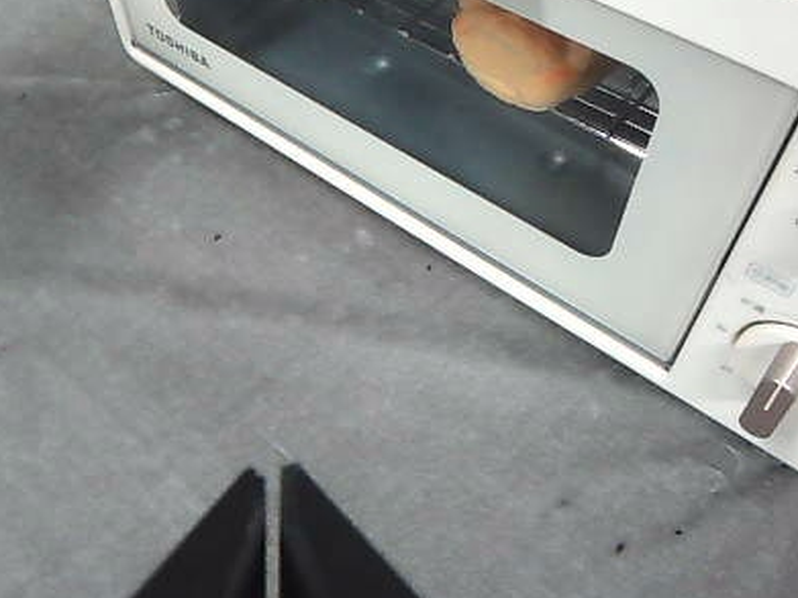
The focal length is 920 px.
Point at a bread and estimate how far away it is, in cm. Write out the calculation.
Location: (529, 66)
Endpoints: (452, 31), (582, 90)
Size in the image = sqrt((582 - 452)^2 + (90 - 31)^2) = 143 px
Physical size: about 4.8 cm
Distance from the camera = focal length * physical size / size in the image = 920 * 4.8 / 143 = 30.9 cm
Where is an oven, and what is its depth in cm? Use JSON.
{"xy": [562, 94], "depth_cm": 30.6}
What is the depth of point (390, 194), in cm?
39.8
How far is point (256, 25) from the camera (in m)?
0.487
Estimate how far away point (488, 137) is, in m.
0.431
